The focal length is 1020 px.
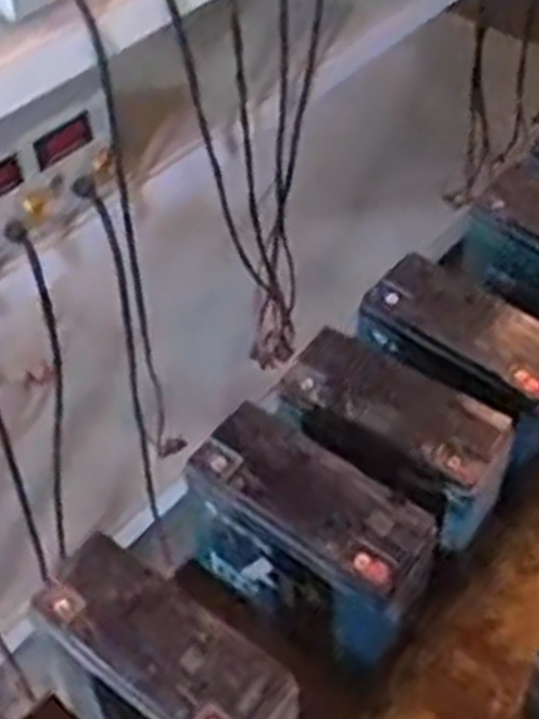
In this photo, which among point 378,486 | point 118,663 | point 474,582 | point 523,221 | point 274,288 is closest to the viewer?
point 118,663

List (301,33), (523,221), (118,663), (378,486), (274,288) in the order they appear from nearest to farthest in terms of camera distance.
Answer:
(118,663), (378,486), (523,221), (301,33), (274,288)

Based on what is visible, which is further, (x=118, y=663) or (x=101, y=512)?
(x=101, y=512)

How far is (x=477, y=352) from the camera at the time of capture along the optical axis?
0.83 metres

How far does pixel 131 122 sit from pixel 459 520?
66.6 cm

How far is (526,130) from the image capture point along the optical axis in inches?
77.68

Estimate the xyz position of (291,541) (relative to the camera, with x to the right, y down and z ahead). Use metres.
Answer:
(0.015, 0.128, 0.737)

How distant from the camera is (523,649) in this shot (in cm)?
86.2

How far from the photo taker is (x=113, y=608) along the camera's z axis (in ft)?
2.25

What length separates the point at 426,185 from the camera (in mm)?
1831

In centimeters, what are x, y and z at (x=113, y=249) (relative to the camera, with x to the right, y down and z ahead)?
(-18.2, -12.9, 118.7)

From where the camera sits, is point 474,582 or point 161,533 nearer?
point 474,582

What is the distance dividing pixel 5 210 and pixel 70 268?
0.422ft

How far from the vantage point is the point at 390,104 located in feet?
5.50

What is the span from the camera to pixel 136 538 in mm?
1491

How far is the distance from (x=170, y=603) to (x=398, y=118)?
119.8cm

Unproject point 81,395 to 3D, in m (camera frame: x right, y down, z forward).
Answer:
(-0.257, 0.048, 1.400)

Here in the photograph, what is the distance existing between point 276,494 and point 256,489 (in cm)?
1.5

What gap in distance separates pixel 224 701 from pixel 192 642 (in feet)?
0.14

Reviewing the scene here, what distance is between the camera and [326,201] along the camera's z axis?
5.862 feet

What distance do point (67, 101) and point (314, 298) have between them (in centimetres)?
88.9

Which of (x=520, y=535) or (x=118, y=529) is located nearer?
(x=520, y=535)

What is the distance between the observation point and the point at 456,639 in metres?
0.82
